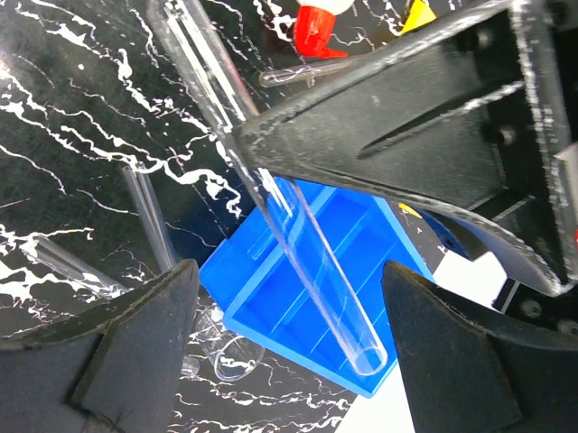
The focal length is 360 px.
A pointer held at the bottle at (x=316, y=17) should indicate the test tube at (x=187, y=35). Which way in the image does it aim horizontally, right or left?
left
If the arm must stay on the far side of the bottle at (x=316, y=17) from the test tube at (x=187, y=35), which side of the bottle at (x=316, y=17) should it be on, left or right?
right
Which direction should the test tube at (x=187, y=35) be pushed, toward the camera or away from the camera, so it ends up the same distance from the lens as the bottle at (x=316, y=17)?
away from the camera
